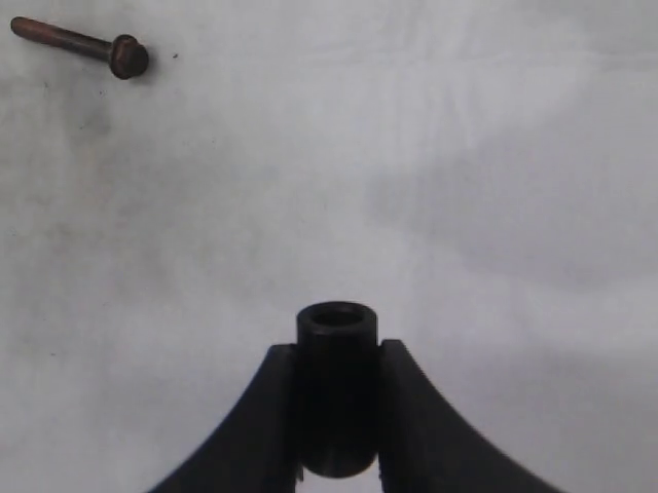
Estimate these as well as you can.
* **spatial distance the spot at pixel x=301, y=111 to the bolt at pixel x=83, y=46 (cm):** 11.0
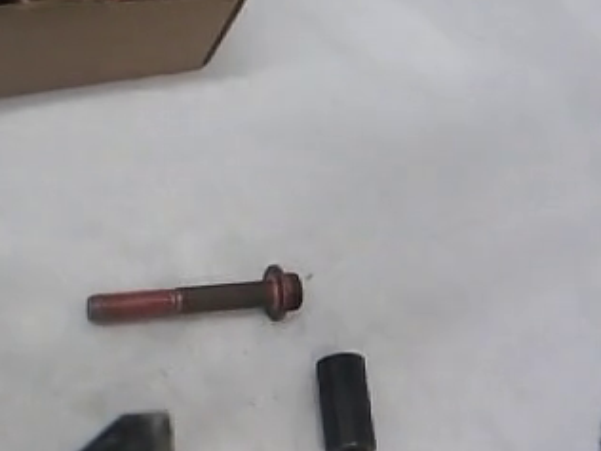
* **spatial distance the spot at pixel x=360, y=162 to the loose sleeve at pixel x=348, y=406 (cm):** 11.5
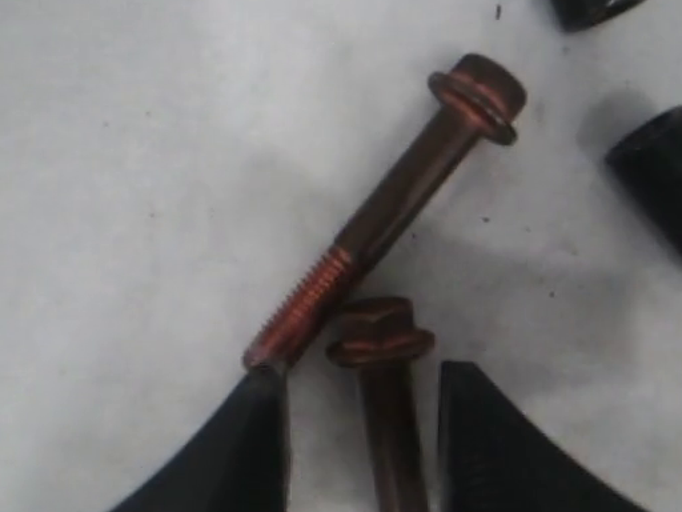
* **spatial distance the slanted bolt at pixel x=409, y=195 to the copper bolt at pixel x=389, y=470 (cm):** 5.4
